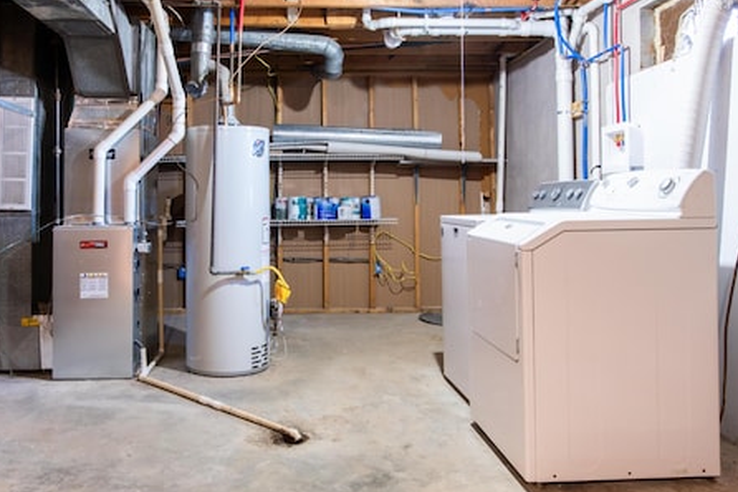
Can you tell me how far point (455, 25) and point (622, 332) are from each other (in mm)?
2489

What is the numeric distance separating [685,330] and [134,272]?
9.10 ft

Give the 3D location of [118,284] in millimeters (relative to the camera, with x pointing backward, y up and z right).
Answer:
(-3063, -230, -1512)

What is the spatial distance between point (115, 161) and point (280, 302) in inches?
56.5

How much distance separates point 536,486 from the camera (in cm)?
211

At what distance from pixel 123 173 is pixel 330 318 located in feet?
7.63

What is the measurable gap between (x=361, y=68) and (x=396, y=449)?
3660 mm

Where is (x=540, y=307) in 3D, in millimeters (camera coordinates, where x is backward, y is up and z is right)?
(-2005, -212, 603)

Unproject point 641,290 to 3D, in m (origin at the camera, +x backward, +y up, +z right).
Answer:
(-2.06, -0.15, 0.97)

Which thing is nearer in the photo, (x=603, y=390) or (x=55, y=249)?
(x=603, y=390)

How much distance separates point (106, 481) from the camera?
1.99 meters

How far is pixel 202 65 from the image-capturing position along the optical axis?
11.1 ft

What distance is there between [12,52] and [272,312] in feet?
8.11

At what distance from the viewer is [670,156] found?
2.64 m

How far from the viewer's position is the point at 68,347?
10.0 feet

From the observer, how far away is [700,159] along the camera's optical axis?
2545 mm

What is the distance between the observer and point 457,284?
3.06 meters

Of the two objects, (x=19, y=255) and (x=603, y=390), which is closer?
(x=603, y=390)

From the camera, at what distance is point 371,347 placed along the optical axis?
3.95 metres

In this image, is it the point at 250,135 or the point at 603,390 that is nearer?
the point at 603,390

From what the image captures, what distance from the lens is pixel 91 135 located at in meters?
3.15
